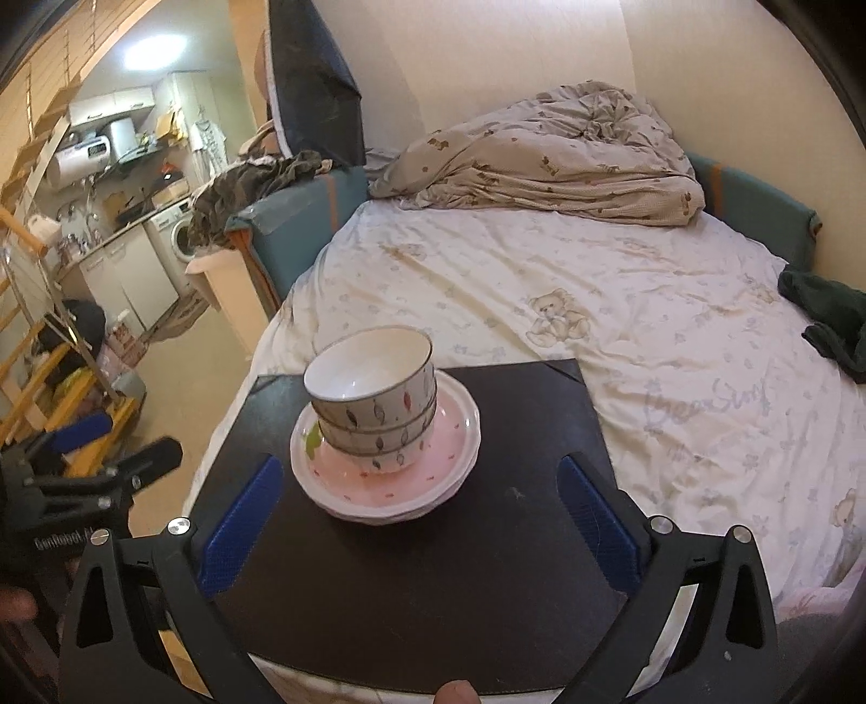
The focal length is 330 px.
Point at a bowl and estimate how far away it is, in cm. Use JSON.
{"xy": [371, 379], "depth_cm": 24.4}
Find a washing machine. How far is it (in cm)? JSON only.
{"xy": [166, 228], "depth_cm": 190.8}
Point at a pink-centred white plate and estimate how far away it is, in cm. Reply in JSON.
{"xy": [347, 492], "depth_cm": 28.9}
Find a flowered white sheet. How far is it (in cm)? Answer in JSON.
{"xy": [699, 304], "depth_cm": 42.8}
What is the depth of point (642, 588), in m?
0.045
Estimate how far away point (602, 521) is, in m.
0.075
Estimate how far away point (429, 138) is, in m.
1.032
